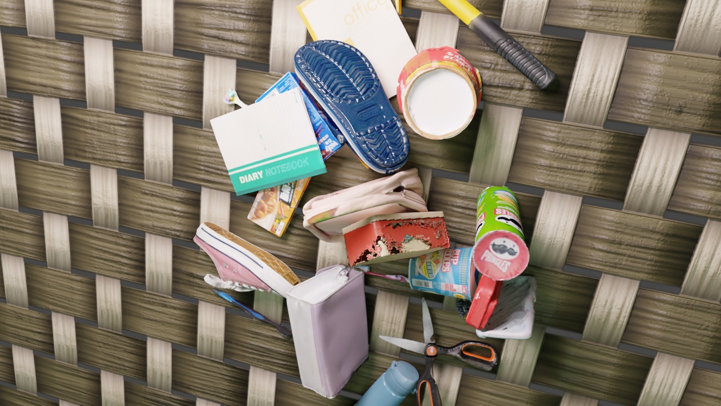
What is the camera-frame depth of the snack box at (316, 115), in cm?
89.7
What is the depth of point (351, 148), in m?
0.888
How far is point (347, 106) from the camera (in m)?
0.793
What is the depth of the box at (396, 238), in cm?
81.3
